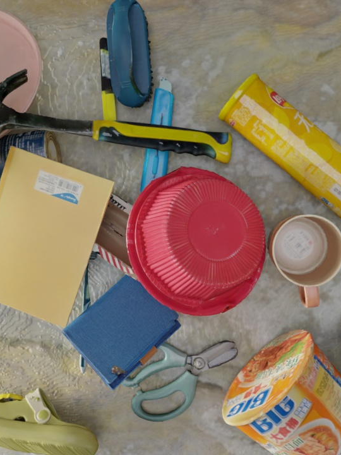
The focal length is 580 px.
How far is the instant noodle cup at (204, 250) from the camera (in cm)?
71.8
